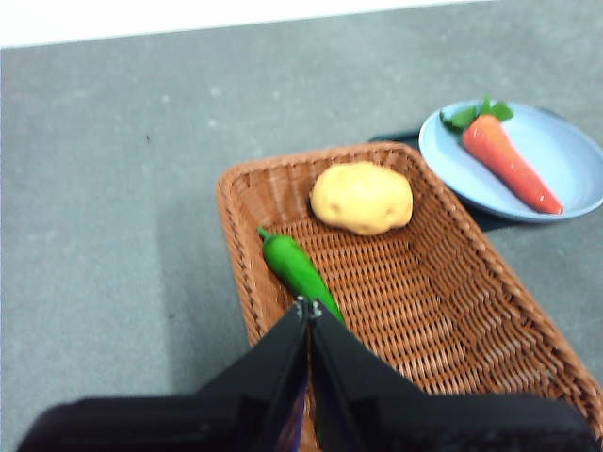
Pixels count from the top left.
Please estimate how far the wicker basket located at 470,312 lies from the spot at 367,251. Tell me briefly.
Estimated: 0.102 metres.

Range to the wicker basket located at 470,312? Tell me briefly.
Looks like 0.334 metres.

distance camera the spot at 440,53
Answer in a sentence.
I'd say 0.674 metres.

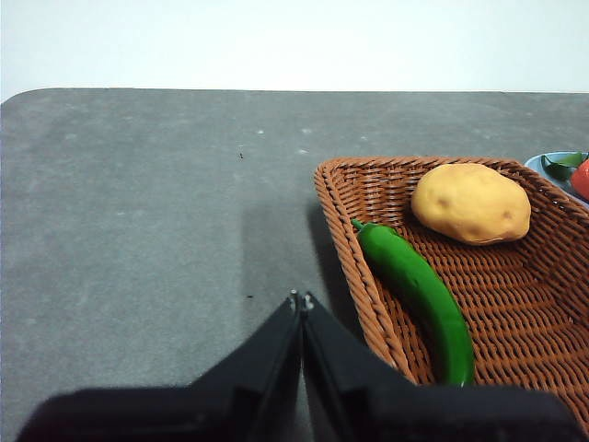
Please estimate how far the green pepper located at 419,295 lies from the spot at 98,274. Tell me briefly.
Estimated: 0.231 metres.

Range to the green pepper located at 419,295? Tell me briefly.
Looks like 0.263 metres.

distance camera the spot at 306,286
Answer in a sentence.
I'd say 0.316 metres.

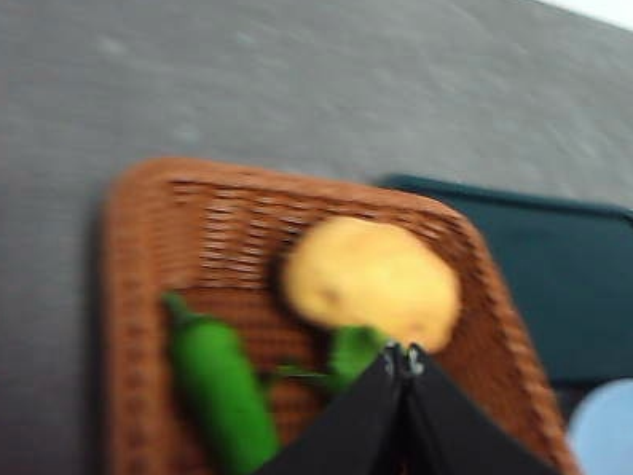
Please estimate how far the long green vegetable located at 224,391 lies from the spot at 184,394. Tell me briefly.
Estimated: 0.019 metres.

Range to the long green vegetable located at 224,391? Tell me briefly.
Looks like 0.299 metres.

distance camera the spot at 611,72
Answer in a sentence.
I'd say 0.809 metres.

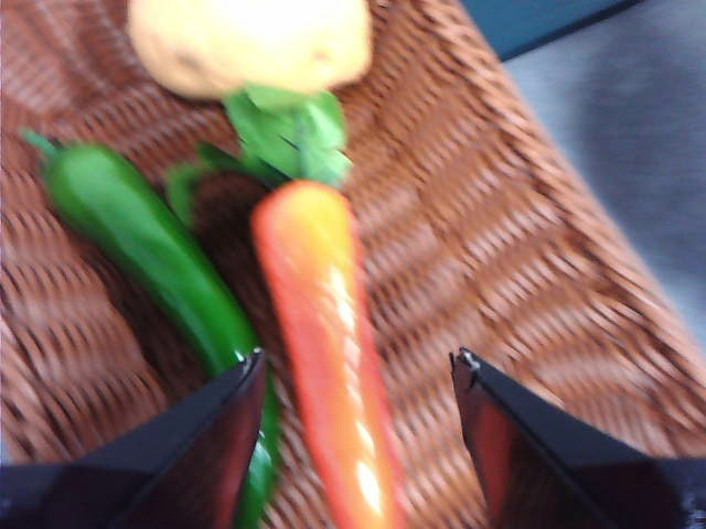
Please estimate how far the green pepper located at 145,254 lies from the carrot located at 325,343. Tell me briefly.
Estimated: 0.072 metres.

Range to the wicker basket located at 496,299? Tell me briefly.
Looks like 0.212 metres.

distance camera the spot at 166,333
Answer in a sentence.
I'd say 0.199 metres.

